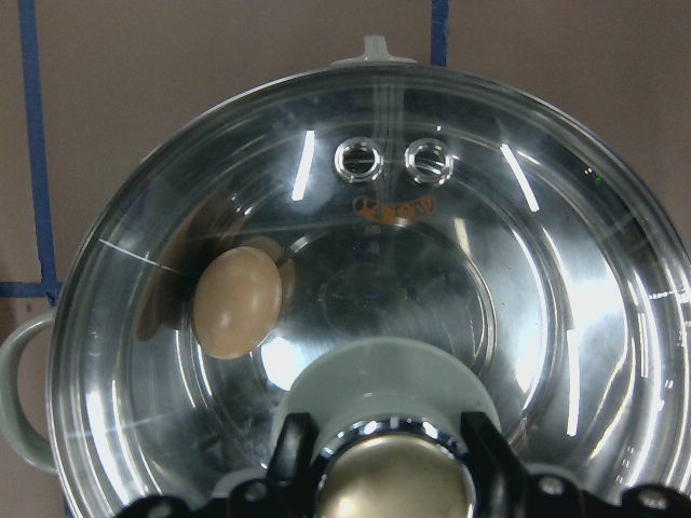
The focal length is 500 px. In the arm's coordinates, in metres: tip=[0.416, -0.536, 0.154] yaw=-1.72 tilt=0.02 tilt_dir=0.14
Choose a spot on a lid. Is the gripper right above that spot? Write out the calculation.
Lid: at (495, 236)
Where the gripper would land: (385, 443)
Error right in the image ~ 0.060 m
Error up in the image ~ 0.063 m
Image right, in the arm's axes = (cos(yaw), sin(yaw)) = (cos(-1.72), sin(-1.72)) = (-0.149, -0.989)
Image up, in the arm's axes = (-sin(yaw), cos(yaw)) = (0.989, -0.149)
Move = error right * image right + error up * image up = 0.060 * (-0.149, -0.989) + 0.063 * (0.989, -0.149) = (0.053, -0.069) m
New position = tip + move = (0.416, -0.536) + (0.053, -0.069) = (0.469, -0.605) m
Distance to move = sqrt(0.053**2 + (-0.069)**2) = 0.087 m
Lined up (within 0.02 m)? 0.087 >= 0.02, so no
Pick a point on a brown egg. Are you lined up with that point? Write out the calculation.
Brown egg: at (235, 304)
Where the gripper would land: (385, 443)
Error right in the image ~ -0.066 m
Error up in the image ~ 0.033 m
Image right, in the arm's axes = (cos(yaw), sin(yaw)) = (cos(-1.72), sin(-1.72)) = (-0.149, -0.989)
Image up, in the arm's axes = (-sin(yaw), cos(yaw)) = (0.989, -0.149)
Move = error right * image right + error up * image up = -0.066 * (-0.149, -0.989) + 0.033 * (0.989, -0.149) = (0.042, 0.060) m
New position = tip + move = (0.416, -0.536) + (0.042, 0.060) = (0.458, -0.476) m
Distance to move = sqrt(0.042**2 + 0.060**2) = 0.073 m
Lined up (within 0.02 m)? 0.073 >= 0.02, so no
